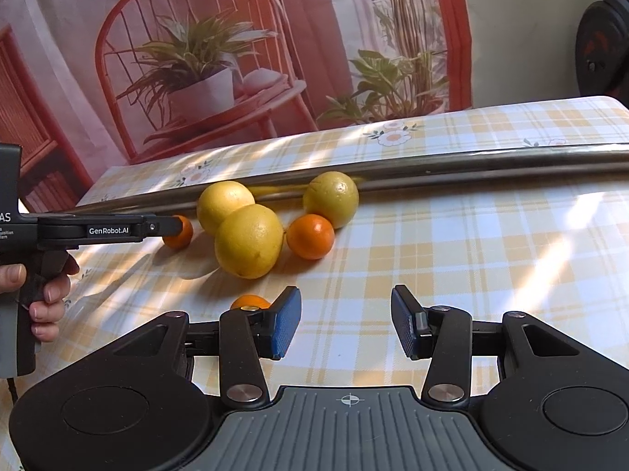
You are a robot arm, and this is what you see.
Q1. To set a block down between the long steel tube and the tangerine at (309, 236) in the image, which side of the tangerine at (309, 236) should it go on, right or left?
A1. right

Q2. Would swinging the camera right bring the yellow citrus fruit at (220, 199) closer to the middle of the image?
A2. no

Q3. To set a cup at the far right of the pair in the image, next to which object should it go, the yellow citrus fruit at (220, 199) or the long steel tube?
A3. the long steel tube

